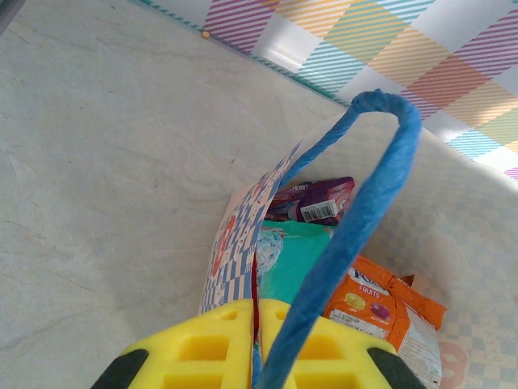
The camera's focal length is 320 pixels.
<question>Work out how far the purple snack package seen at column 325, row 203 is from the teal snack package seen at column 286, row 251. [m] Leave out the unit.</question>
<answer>0.087</answer>
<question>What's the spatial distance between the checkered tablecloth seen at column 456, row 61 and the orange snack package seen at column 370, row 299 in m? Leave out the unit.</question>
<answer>0.424</answer>
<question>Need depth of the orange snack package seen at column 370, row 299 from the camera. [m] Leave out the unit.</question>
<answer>0.272</answer>
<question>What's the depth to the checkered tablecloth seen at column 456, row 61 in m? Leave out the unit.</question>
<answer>0.487</answer>
